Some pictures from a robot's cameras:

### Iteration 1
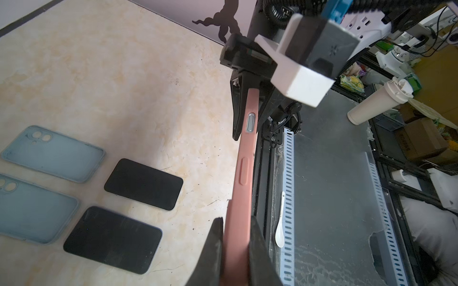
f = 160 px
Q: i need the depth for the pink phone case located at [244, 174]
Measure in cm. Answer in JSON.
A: {"result_cm": 8.5}

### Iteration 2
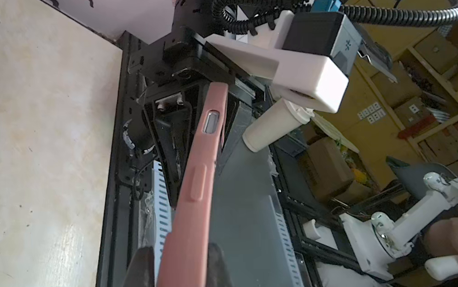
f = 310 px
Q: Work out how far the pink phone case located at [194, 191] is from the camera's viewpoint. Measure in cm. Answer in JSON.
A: {"result_cm": 10.0}
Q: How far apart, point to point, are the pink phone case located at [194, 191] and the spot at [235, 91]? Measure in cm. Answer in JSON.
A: {"result_cm": 13.4}

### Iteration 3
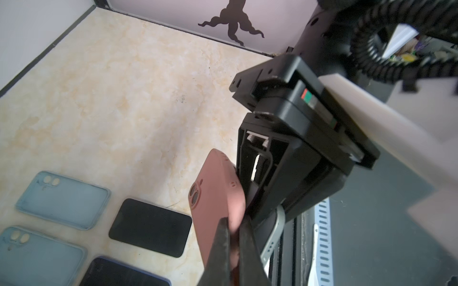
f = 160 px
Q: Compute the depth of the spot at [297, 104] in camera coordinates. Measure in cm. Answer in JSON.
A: {"result_cm": 7.4}
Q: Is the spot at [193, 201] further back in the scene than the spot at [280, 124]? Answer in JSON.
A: {"result": true}
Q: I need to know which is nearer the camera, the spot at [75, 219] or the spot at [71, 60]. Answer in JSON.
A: {"result": "spot at [75, 219]"}
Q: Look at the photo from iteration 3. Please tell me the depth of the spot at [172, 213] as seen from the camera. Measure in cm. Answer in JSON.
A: {"result_cm": 32.8}
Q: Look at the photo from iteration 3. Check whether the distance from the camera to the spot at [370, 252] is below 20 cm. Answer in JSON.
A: {"result": false}
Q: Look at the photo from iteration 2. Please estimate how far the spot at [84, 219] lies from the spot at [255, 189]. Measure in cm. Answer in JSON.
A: {"result_cm": 47.8}
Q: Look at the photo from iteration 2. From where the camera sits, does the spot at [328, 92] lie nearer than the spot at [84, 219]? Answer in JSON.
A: {"result": true}
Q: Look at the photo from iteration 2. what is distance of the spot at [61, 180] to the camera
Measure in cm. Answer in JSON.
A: {"result_cm": 43.9}
